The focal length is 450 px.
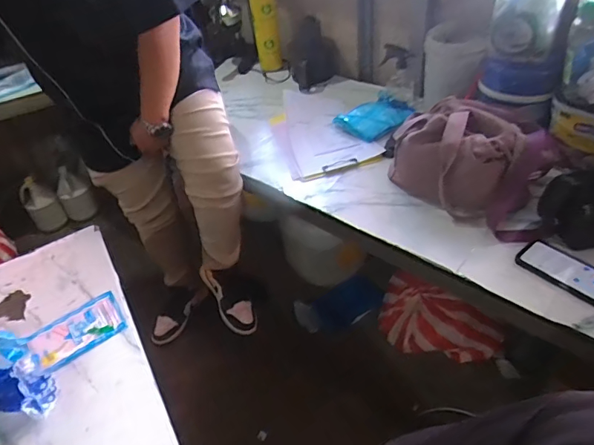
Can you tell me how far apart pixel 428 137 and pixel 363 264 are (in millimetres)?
675

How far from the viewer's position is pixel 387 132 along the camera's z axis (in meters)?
1.30

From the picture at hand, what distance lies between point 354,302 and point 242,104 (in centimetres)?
83.4

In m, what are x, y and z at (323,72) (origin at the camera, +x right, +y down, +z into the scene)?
(0.095, -0.540, 1.610)

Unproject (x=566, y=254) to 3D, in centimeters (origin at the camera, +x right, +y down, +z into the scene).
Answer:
(53.3, 6.3, 88.8)

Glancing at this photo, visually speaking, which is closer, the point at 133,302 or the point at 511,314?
the point at 511,314

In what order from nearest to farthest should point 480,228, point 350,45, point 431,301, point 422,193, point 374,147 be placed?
point 480,228 < point 422,193 < point 374,147 < point 431,301 < point 350,45

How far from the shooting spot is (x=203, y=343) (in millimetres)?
1721

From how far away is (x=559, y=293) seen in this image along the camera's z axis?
0.84 metres

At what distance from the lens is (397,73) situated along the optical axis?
1.52 meters

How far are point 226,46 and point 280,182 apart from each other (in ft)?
2.64

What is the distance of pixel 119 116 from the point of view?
3.633 feet

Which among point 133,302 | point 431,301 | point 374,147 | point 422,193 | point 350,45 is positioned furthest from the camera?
point 133,302

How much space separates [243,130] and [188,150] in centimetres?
42.7

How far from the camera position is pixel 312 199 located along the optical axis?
1.14 metres

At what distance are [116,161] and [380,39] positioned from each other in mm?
949

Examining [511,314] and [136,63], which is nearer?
[511,314]

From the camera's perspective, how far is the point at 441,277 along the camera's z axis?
3.093ft

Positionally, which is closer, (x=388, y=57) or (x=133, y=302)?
(x=388, y=57)

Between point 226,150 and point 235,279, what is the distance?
691mm

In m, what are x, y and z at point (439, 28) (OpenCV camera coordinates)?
(0.411, -0.562, 1.297)

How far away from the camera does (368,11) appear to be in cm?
149.5

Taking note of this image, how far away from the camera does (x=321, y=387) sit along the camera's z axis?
1600 mm
